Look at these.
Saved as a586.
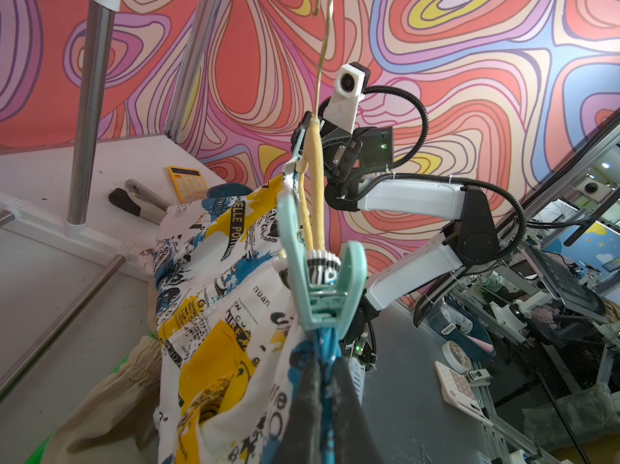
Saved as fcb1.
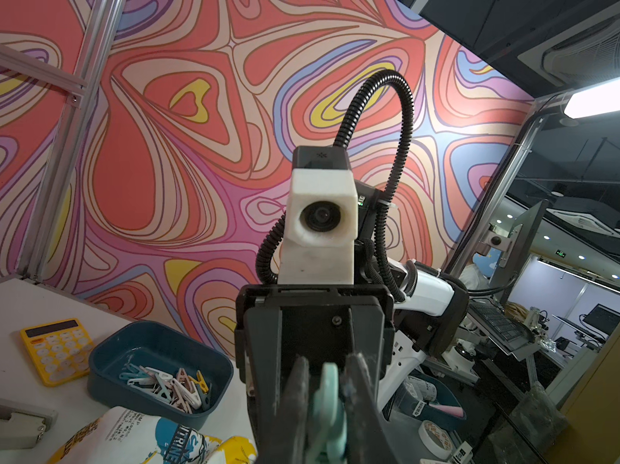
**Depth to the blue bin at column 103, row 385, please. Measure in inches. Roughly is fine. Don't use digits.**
Nineteen inches

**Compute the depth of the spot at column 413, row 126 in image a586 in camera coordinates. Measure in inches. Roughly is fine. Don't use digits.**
Twenty-seven inches

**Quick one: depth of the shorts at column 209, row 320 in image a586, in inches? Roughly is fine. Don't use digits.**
Ten inches

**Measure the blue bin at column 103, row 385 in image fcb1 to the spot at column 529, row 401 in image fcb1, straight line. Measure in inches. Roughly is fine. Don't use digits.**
One hundred fourteen inches

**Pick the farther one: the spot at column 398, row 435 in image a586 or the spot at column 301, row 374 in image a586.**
The spot at column 398, row 435 in image a586

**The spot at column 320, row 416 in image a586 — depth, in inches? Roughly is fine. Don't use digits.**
Three inches

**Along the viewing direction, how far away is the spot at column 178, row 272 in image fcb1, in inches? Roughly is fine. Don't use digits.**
Twenty-eight inches

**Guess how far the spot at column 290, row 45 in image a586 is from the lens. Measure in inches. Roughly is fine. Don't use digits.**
Twenty-eight inches

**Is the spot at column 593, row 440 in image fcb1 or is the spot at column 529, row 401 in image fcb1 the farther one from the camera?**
The spot at column 529, row 401 in image fcb1

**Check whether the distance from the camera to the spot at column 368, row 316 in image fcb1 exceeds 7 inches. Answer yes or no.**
No

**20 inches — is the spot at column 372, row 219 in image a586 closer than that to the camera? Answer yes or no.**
No

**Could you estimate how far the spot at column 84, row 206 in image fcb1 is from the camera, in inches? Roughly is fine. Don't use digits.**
Twenty-seven inches

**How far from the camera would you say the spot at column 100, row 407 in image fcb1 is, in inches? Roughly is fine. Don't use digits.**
Nineteen inches

